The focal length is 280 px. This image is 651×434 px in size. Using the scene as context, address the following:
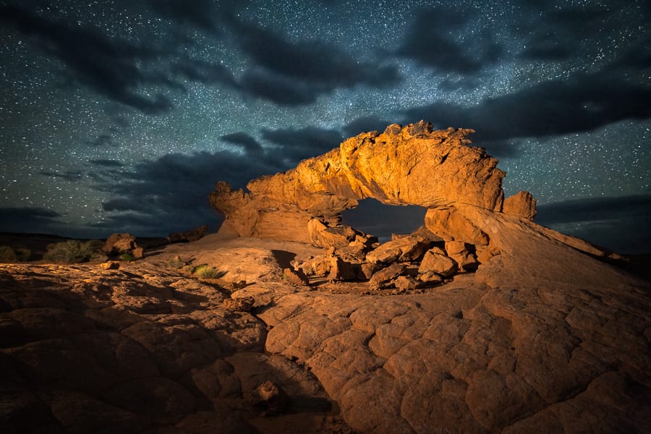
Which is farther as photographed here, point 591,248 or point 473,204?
point 473,204

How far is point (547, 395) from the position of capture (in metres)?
3.69

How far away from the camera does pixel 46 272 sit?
6.25 meters

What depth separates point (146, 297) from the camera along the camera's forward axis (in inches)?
243

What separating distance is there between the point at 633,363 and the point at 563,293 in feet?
6.70

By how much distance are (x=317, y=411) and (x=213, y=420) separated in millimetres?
1416

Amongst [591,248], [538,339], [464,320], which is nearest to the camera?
[538,339]

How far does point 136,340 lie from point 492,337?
6.05m

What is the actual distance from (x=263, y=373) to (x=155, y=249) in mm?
18705

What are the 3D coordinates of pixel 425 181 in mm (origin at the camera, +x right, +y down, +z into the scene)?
(4215, -1507, 11656)

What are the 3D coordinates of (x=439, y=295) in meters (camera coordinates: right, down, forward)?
(2.81, 1.94, 6.83)

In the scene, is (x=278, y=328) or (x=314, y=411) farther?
(x=278, y=328)

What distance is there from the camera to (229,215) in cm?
2395

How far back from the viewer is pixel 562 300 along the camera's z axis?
224 inches

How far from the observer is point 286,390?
171 inches

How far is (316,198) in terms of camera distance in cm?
1841

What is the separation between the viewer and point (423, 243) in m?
12.3

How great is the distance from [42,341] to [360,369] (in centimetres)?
452

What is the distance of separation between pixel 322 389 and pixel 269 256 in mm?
10708

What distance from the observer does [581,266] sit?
7.11 meters

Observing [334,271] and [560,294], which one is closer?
[560,294]

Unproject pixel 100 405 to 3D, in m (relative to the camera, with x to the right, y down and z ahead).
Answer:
(-2.51, 2.10, 3.09)

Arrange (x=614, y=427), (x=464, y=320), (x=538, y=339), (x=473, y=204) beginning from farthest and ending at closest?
1. (x=473, y=204)
2. (x=464, y=320)
3. (x=538, y=339)
4. (x=614, y=427)
